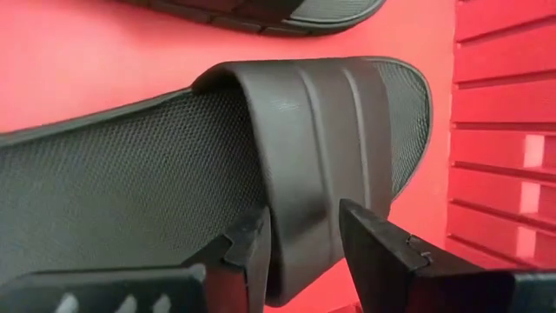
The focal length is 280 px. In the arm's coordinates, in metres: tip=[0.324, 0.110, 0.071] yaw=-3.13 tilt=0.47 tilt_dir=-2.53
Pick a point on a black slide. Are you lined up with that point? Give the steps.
Black slide: at (130, 179)
Spot straight below the gripper: (301, 206)
Gap right in the image ~ -0.065 m
Gap up in the image ~ 0.009 m
Image right, in the arm's axes = (cos(yaw), sin(yaw)) = (cos(-3.13), sin(-3.13)) = (-1.000, -0.012)
Image up, in the arm's axes = (-sin(yaw), cos(yaw)) = (0.012, -1.000)
Move = gap right * image right + gap up * image up = -0.065 * (-1.000, -0.012) + 0.009 * (0.012, -1.000) = (0.065, -0.008) m
Goal = tip + move = (0.324, 0.110) + (0.065, -0.008) = (0.389, 0.102) m
Length of the move = sqrt(0.065**2 + (-0.008)**2) = 0.065 m
Lined up (within 0.02 m)? 0.065 >= 0.02, so no
